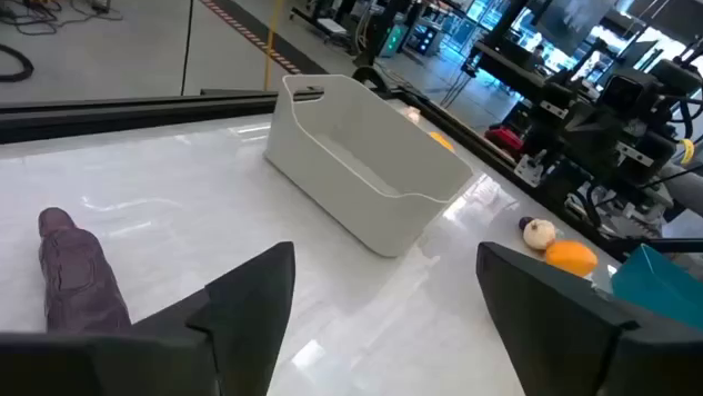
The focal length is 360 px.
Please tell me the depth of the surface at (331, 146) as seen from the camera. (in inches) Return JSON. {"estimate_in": 18}
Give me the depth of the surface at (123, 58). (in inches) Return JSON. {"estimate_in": 79}
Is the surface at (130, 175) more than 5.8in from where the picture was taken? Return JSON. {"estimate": true}
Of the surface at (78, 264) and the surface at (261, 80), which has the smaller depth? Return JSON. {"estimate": "surface at (78, 264)"}
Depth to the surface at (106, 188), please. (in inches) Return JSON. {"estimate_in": 10}
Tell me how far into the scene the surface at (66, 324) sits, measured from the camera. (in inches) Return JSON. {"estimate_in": 6}
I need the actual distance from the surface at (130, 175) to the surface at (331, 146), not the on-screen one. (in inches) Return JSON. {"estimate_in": 9}
